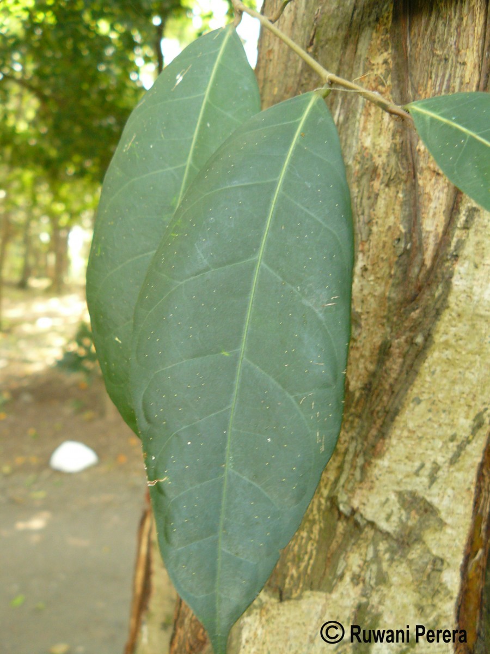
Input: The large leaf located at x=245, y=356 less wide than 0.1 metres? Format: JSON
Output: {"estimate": true}
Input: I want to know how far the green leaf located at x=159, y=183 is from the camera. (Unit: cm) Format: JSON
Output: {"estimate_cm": 26.6}
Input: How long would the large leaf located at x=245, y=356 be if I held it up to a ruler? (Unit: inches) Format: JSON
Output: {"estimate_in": 6.4}
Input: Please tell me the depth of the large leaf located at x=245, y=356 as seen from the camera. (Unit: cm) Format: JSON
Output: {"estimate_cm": 24.3}
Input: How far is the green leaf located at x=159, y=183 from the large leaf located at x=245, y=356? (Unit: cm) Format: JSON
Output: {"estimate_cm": 6.6}
